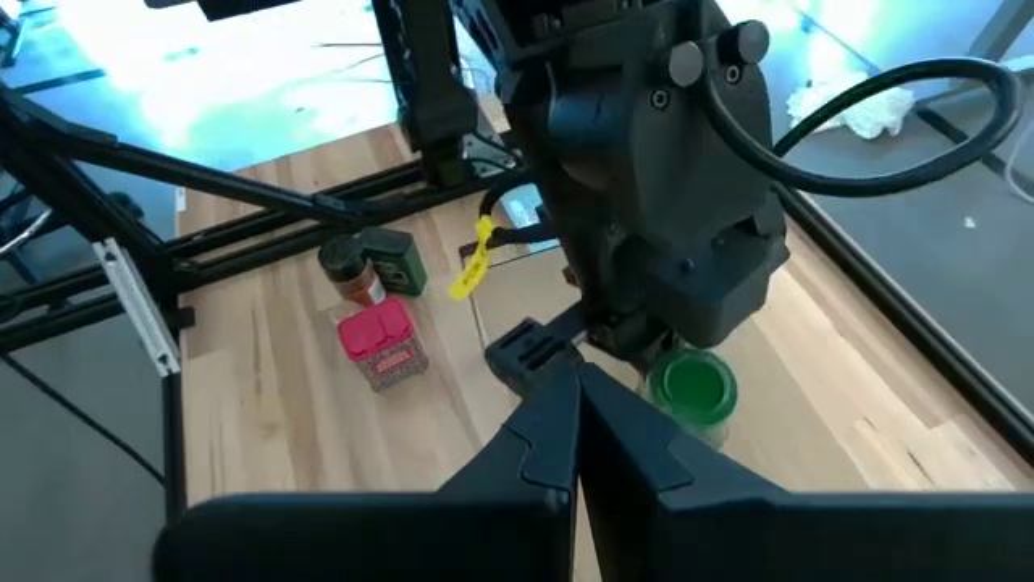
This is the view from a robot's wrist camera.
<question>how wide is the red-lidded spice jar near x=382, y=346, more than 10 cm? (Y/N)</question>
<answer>N</answer>
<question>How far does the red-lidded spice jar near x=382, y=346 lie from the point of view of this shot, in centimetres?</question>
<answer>about 48.3 cm</answer>
